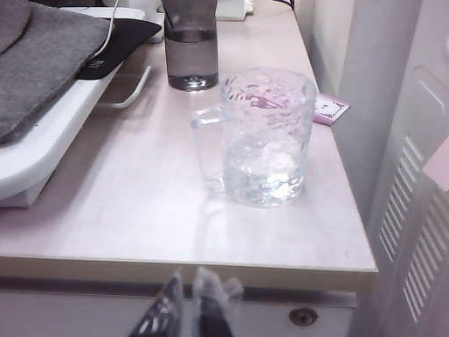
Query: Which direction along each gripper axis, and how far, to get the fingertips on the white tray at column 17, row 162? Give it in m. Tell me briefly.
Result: Go 0.148 m left, 0.087 m down and 0.182 m forward.
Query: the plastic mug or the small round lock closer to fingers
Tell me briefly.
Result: Looks like the plastic mug.
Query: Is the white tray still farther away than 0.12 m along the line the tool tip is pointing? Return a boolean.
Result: true
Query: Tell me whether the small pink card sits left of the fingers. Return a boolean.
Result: false
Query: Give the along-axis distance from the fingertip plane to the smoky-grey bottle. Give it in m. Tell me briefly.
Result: 0.424 m more.
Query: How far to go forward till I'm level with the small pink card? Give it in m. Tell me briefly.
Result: Close to 0.362 m.
